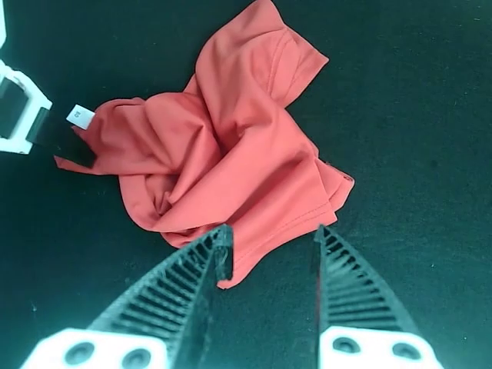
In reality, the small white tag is 1.8 centimeters wide.
